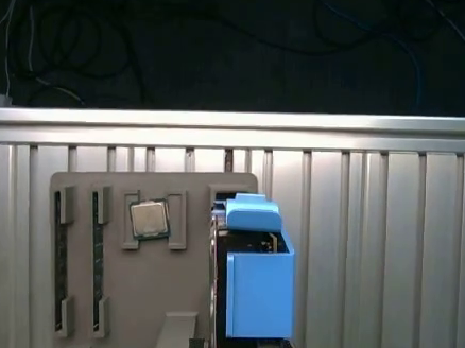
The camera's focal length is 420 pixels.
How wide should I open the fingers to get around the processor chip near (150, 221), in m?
0.035
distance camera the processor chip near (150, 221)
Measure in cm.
40.9
